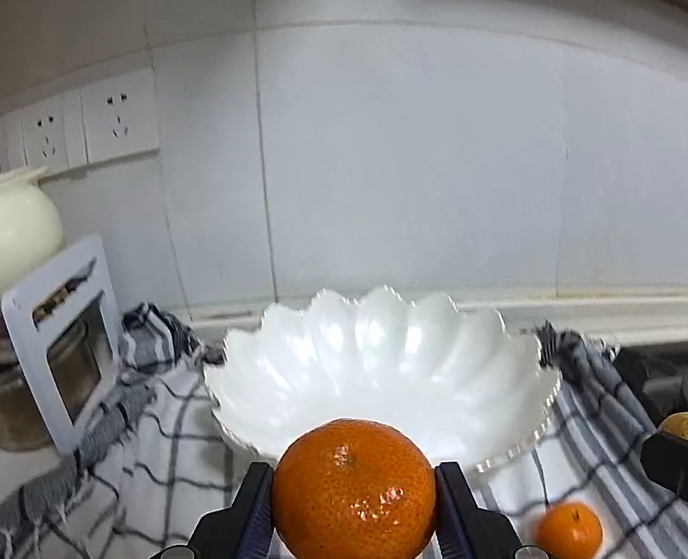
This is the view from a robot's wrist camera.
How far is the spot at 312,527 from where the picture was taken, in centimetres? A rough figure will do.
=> 9 centimetres
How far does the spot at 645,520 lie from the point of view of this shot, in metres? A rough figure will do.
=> 0.23 metres
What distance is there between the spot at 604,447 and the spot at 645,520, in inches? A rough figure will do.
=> 3 inches
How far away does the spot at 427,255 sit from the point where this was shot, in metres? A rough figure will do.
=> 0.49 metres
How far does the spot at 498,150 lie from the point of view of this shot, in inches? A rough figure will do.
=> 18 inches
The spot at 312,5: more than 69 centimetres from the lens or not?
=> no
